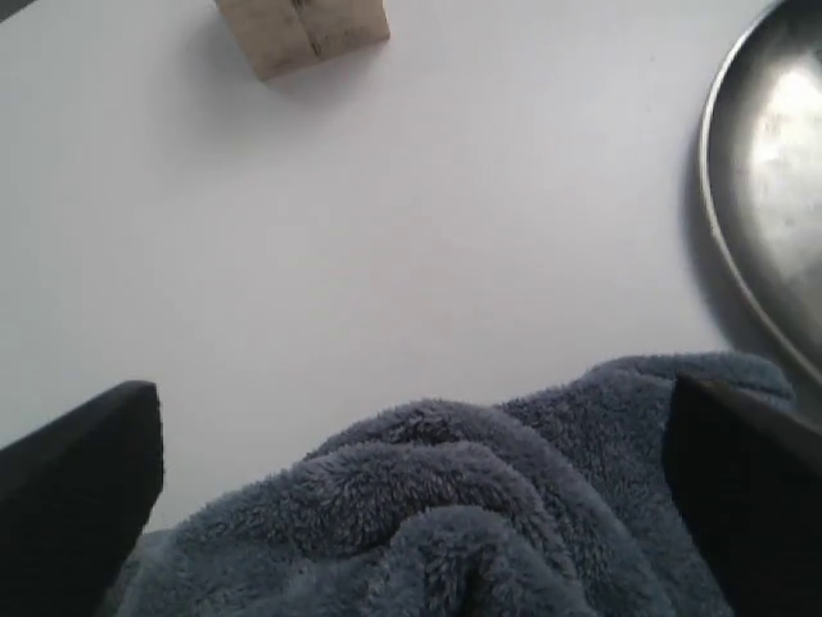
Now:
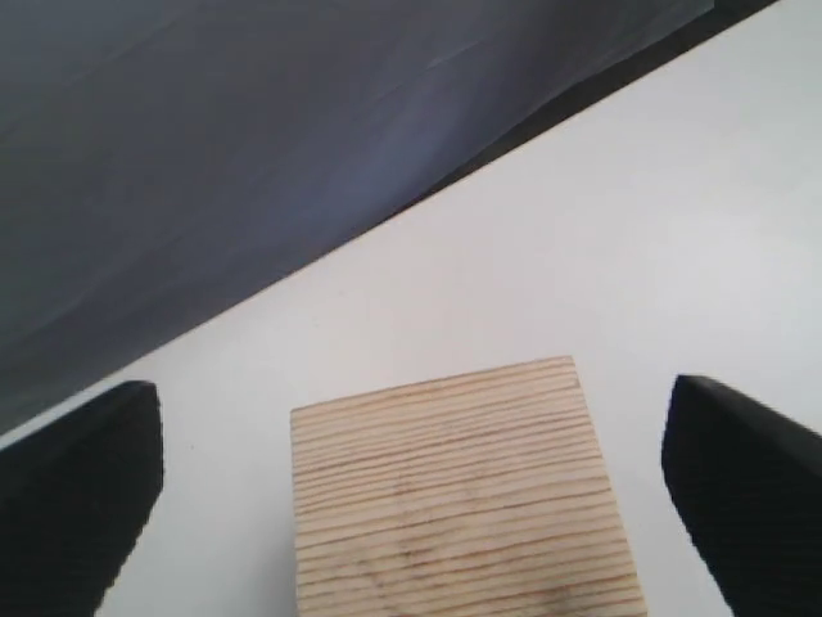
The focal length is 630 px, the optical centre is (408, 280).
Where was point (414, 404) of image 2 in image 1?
out of view
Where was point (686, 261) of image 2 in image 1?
out of view
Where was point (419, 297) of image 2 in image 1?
out of view
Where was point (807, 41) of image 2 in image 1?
out of view
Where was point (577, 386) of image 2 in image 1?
out of view
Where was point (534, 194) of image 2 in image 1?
out of view
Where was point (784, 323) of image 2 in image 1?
out of view
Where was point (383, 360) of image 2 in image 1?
out of view
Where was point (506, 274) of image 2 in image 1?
out of view
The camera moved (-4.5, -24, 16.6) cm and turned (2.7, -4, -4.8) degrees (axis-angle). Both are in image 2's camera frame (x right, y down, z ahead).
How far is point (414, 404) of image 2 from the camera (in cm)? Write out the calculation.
Match in image 1: out of view, so can't triangulate
Depth by eye ≈ 17.4 cm
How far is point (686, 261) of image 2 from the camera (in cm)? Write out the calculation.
Match in image 1: out of view, so can't triangulate
Depth by eye ≈ 26.6 cm
